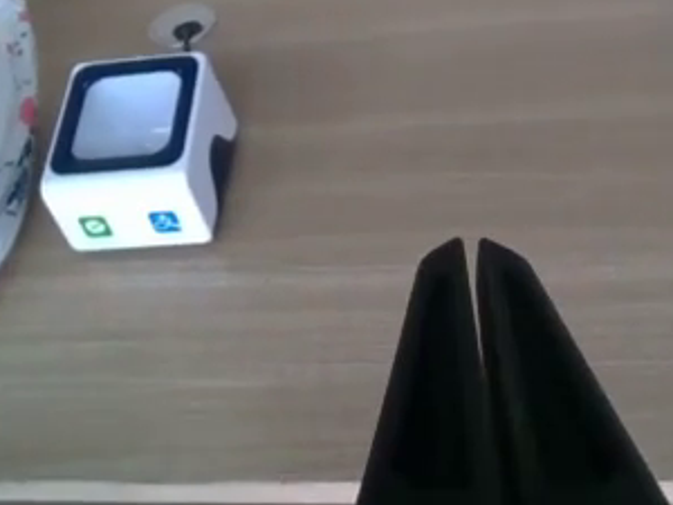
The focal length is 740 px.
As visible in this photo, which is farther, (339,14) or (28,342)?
(339,14)

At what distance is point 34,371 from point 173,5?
35.5 centimetres

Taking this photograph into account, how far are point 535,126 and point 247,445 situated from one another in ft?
0.908

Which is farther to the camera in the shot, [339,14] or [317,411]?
[339,14]

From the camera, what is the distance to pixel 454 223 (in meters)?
0.450

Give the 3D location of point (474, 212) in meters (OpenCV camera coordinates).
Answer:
(0.086, -0.025, 0.451)

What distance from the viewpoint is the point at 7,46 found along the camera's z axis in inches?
21.83

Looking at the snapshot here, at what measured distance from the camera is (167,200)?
44.1 centimetres

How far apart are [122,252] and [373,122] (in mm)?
191

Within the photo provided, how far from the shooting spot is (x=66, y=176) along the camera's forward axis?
0.447 m

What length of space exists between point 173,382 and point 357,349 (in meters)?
0.107

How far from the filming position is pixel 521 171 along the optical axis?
464 mm

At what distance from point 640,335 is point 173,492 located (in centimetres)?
25.7

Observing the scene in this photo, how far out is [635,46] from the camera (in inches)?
20.53

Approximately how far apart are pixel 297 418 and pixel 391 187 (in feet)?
0.549

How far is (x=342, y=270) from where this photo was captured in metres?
0.453

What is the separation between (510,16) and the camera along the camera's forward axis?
1.853ft

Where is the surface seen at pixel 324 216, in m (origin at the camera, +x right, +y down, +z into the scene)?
(-0.007, -0.023, 0.481)

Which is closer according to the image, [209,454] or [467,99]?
[209,454]

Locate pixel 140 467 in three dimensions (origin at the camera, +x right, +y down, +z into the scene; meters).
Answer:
(-0.103, 0.114, 0.390)

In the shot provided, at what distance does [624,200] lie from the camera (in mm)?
432
